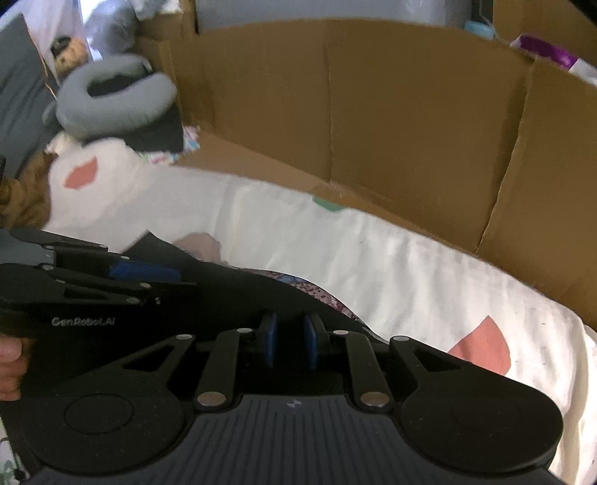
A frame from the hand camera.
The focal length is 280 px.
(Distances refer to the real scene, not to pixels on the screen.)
Measured point to point, the spot at (257, 133) and the spot at (339, 207) are twenty-three centimetres apart.
Looking through the camera, the spot at (493, 280) is about twenty-two centimetres away.
Of the spot at (299, 100) and the spot at (528, 277), the more remote from the camera is the spot at (299, 100).
In this image, the depth of the spot at (339, 207) is roughly thirty centimetres.
The straight-line distance between the spot at (493, 280) and the spot at (250, 436) is twenty-six centimetres.
The spot at (473, 257) appears at a camera distance of twenty-four centimetres.
